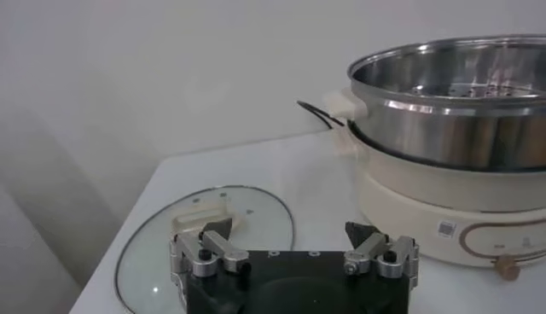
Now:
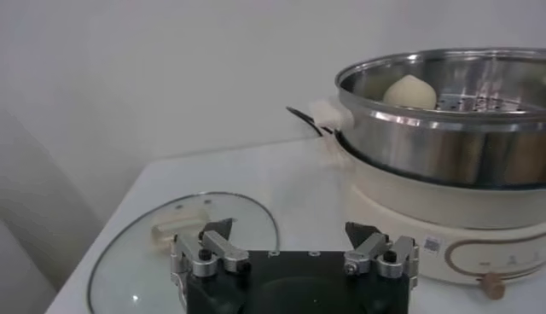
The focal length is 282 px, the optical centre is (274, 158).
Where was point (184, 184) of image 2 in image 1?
[199, 179]
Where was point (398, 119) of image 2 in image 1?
[411, 106]
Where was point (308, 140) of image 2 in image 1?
[318, 133]
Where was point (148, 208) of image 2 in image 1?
[166, 203]
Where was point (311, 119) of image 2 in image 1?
[323, 112]
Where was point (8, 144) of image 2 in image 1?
[30, 145]
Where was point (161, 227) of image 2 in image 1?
[181, 219]
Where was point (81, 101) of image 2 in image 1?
[98, 101]
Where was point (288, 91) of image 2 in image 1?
[298, 86]
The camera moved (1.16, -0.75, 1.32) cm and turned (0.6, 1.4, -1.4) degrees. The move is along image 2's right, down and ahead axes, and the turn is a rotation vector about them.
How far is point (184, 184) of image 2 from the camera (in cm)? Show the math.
Same point in image 1: (199, 179)
Lens distortion: small
Without the rotation = (199, 179) rotated by (-0.6, -1.4, 1.4) degrees = (191, 180)
Parallax in x = 191 - 184 = 7 px, too small to triangulate
Depth by eye ≈ 60.7 cm
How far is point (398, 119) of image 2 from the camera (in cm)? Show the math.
Same point in image 1: (411, 106)
Lens distortion: small
Without the rotation = (411, 106) rotated by (-0.6, -1.4, 1.4) degrees = (404, 113)
Parallax in x = 404 - 398 = 6 px, too small to triangulate
Depth by eye ≈ 27.7 cm
